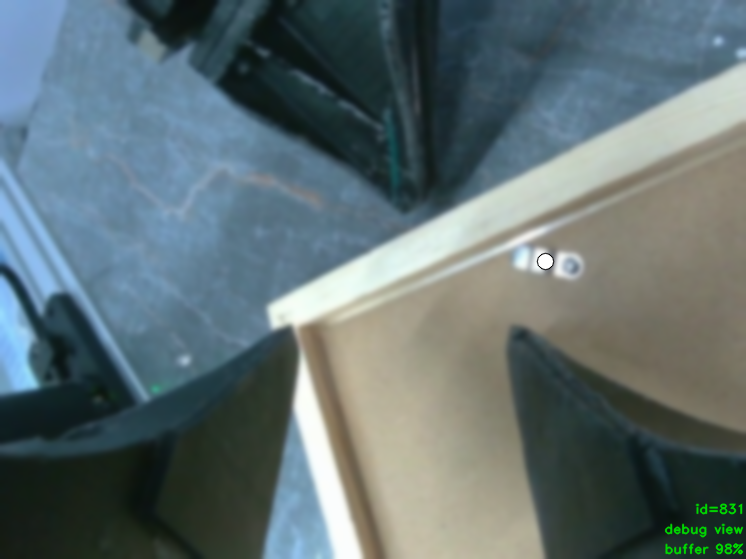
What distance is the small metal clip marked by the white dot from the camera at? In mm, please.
163 mm.

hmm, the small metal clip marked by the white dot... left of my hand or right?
Right.

